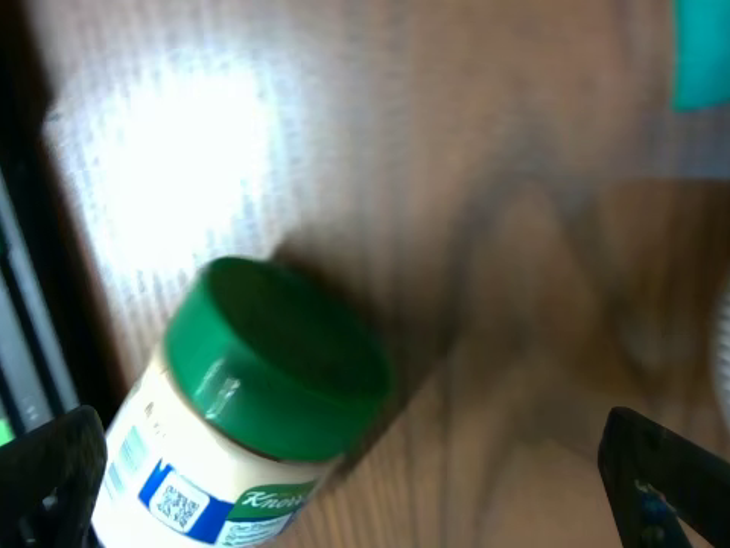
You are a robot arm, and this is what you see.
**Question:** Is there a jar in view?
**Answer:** yes

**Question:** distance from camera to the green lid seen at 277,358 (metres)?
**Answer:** 0.124m

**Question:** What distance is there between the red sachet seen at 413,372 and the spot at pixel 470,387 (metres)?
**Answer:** red sachet not visible

